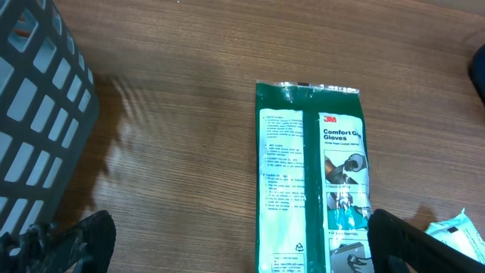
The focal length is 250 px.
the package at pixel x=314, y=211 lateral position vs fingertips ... Right by 75 mm.
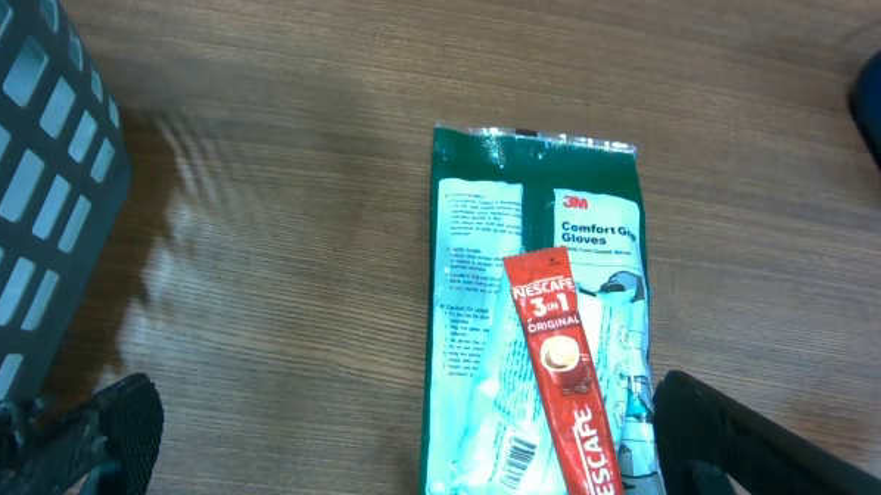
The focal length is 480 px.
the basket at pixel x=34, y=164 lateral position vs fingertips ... Left by 143 mm.
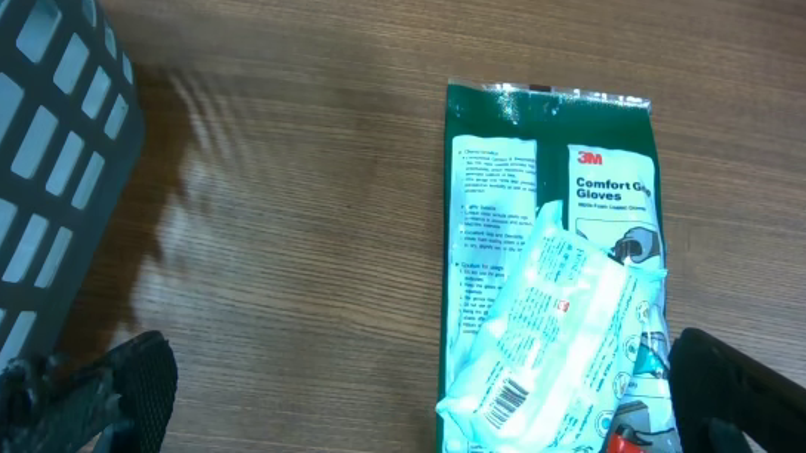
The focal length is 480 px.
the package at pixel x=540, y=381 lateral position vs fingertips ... Right by 54 mm.
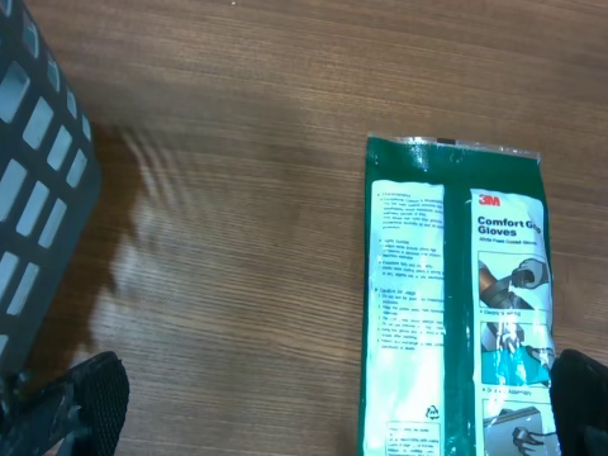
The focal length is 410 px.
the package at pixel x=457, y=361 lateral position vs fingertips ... Right by 73 mm.
